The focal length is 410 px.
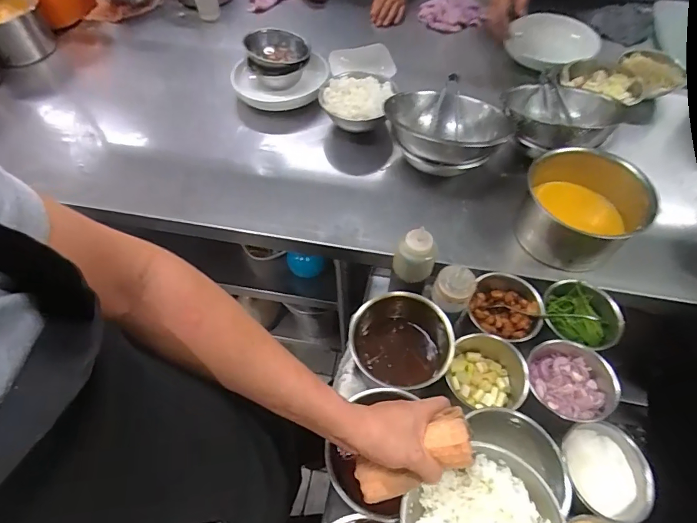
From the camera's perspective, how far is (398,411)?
1.453ft

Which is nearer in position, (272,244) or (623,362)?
(272,244)

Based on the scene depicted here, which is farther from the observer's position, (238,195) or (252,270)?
(252,270)

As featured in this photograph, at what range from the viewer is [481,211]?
801mm

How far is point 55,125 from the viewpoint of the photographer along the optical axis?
1.089 metres

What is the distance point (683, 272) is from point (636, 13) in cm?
80.0

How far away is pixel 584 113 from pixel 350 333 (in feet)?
2.134

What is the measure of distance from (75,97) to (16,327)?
122.4cm

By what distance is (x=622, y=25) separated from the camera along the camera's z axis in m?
1.083

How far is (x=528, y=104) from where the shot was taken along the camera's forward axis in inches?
34.69

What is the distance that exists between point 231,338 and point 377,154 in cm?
63.2

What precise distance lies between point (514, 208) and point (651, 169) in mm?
460

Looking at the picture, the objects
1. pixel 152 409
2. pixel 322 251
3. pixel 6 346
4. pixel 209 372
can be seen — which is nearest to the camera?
pixel 6 346

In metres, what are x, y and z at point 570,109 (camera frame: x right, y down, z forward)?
(0.457, -0.313, 0.851)

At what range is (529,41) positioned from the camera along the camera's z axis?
1.079 m

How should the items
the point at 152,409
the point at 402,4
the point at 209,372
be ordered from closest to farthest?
the point at 152,409, the point at 209,372, the point at 402,4

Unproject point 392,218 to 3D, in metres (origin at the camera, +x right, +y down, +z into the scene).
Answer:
(0.088, -0.086, 0.821)

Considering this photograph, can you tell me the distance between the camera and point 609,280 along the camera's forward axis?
717 mm

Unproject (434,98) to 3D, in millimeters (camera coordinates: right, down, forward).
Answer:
(179, -339, 863)

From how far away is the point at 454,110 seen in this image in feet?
2.830

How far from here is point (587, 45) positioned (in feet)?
3.415

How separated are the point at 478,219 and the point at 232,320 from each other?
0.574 m

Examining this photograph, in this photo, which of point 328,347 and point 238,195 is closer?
point 238,195
